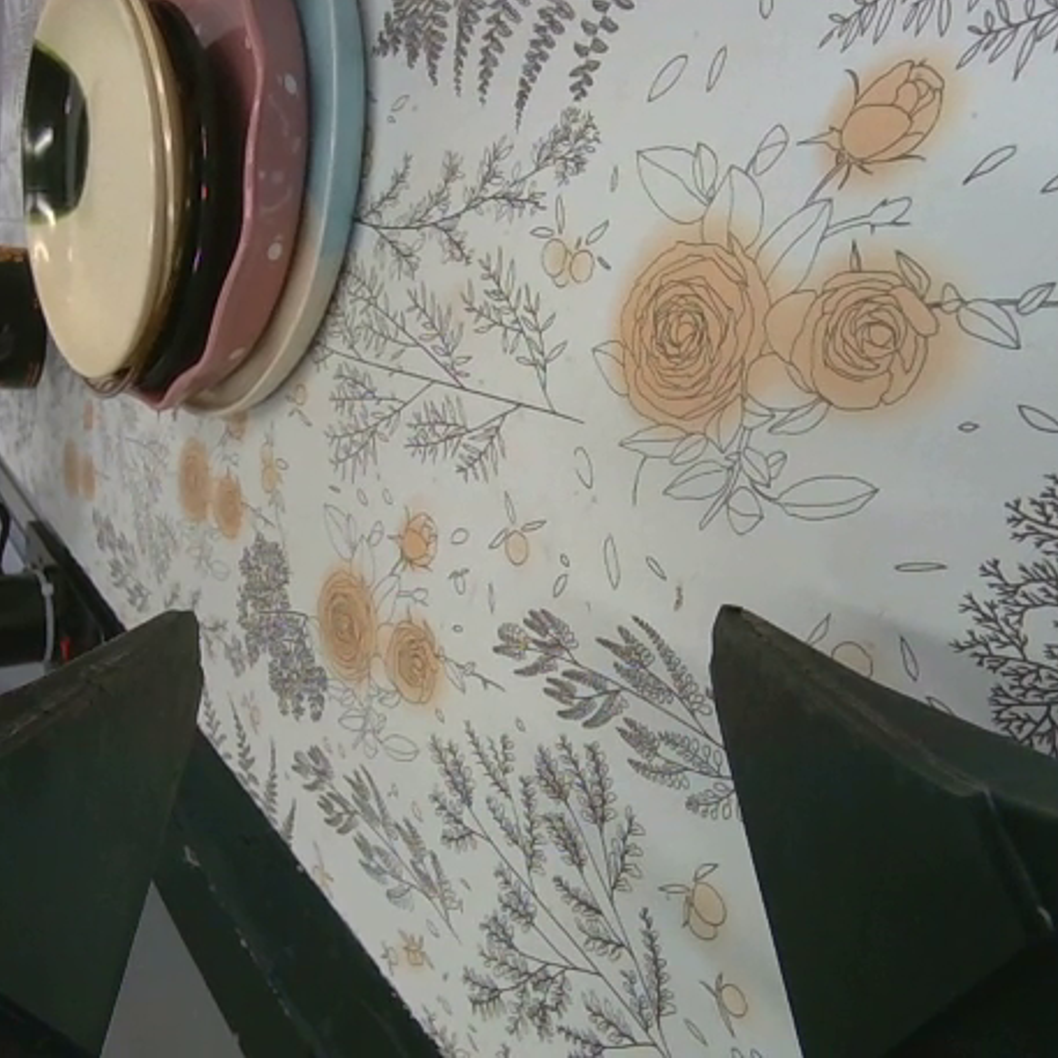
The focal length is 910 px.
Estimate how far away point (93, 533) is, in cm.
56.3
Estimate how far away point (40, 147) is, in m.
0.391
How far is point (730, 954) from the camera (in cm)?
19.8
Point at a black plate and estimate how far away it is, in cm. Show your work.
Location: (214, 121)
Opposite edges: (185, 368), (199, 42)
Size in the image = √((199 − 185)² + (368 − 42)²) = 326 px
True size ≈ 11.4 cm
Distance = focal length × true size ÷ size in the image = 910 × 11.4 ÷ 326 = 31.8 cm
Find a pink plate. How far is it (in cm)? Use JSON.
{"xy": [260, 15], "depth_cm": 28.9}
